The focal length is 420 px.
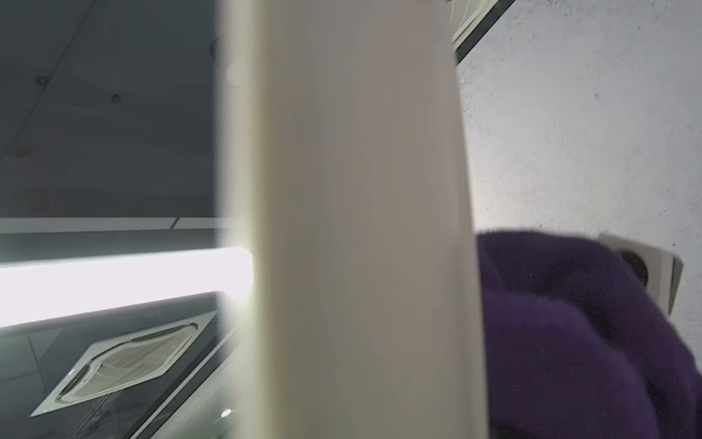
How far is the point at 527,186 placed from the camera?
0.639 metres

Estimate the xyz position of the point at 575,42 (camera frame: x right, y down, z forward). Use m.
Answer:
(0.346, -0.255, 0.579)

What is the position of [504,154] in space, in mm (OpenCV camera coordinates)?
(243, -94, 627)

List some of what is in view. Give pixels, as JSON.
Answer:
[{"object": "cloth", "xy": [600, 372]}]

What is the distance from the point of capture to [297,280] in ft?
0.212

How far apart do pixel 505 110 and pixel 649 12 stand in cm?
26.3

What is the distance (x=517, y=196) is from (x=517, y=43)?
224 millimetres

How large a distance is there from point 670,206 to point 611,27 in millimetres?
288

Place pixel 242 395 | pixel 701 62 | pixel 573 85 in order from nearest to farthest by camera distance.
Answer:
pixel 242 395, pixel 701 62, pixel 573 85

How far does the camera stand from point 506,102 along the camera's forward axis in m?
0.605

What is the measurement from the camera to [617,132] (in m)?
0.573

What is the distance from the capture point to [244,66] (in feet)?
0.221

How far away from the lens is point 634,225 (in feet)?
1.620

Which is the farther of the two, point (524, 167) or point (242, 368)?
point (524, 167)

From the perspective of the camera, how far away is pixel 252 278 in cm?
6.6

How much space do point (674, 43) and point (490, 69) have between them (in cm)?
27.0

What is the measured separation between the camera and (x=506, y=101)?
1.984 feet

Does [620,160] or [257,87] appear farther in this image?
[620,160]
